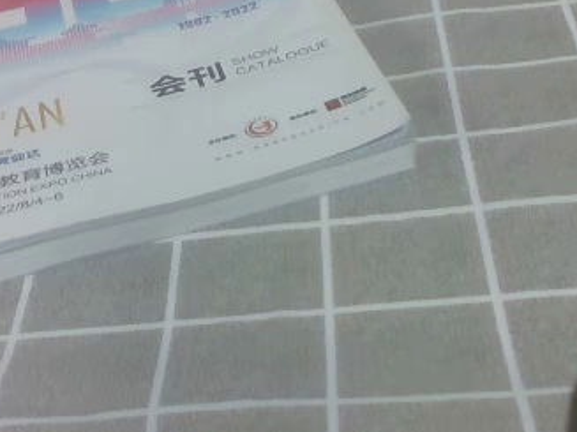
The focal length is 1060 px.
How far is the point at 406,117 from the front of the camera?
342 millimetres

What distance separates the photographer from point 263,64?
14.65 inches

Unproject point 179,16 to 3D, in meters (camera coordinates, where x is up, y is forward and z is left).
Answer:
(0.075, 0.400, 0.041)

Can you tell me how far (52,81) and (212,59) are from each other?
0.058 m

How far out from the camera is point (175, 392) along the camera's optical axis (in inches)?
11.20

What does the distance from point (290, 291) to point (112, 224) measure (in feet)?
0.207

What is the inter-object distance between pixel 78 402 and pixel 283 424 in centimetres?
5.8

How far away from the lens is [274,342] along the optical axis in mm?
293

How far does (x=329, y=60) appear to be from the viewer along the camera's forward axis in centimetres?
36.7

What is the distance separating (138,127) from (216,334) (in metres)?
0.091

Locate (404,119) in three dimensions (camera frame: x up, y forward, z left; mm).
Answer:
(31, 339, -37)

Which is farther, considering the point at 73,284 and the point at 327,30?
the point at 327,30

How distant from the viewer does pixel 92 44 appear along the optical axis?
1.292 ft

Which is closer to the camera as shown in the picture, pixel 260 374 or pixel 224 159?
pixel 260 374

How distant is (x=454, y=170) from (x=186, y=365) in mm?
107

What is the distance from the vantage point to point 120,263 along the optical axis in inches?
12.90

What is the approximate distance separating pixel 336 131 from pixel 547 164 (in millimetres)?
66

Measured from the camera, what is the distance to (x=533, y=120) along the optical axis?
348 millimetres

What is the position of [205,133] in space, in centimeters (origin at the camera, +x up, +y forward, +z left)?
(2.7, 35.0, 2.7)

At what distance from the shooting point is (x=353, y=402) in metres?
0.272

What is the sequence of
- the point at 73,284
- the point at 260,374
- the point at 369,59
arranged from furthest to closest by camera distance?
1. the point at 369,59
2. the point at 73,284
3. the point at 260,374

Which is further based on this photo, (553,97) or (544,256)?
(553,97)

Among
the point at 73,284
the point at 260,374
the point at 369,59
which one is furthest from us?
the point at 369,59
